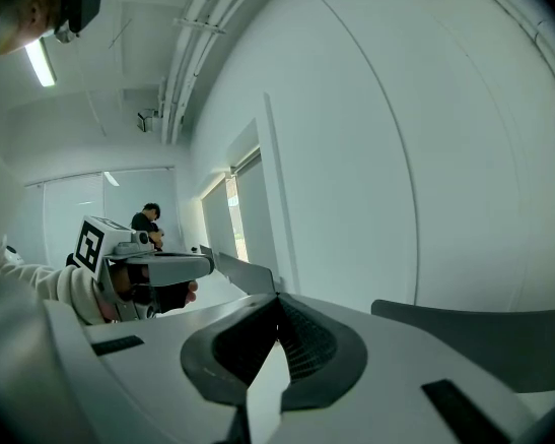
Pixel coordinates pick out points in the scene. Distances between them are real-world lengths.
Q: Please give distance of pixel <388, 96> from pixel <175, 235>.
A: ~2.75 m
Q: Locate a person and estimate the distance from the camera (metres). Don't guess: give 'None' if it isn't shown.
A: <148, 224>, 1.35 m
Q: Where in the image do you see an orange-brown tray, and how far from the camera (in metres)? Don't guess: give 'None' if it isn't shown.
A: None
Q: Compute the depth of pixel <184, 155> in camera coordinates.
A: ~2.31 m
